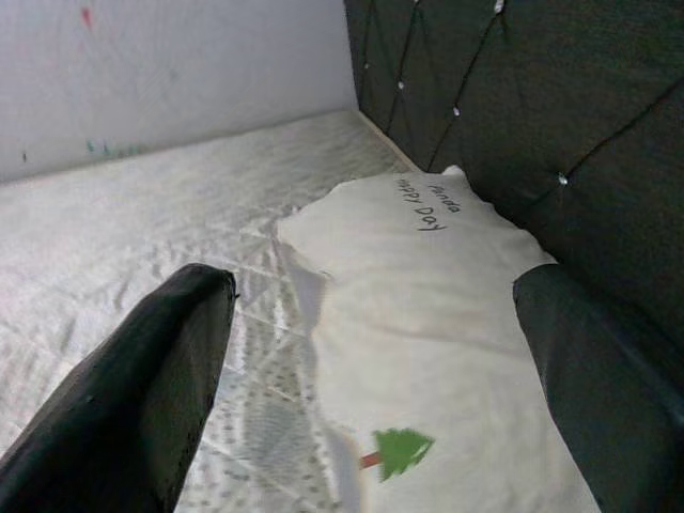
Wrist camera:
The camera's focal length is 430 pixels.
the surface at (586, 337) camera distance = 7.8 centimeters
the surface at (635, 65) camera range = 39.7 centimeters
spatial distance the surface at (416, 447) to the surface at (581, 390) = 27.4 centimeters
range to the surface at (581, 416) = 8.1 centimeters
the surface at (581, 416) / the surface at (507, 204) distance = 62.7 centimeters
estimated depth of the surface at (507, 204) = 66.4 centimeters
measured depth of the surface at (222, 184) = 106.3 centimeters
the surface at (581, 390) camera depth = 8.0 centimeters
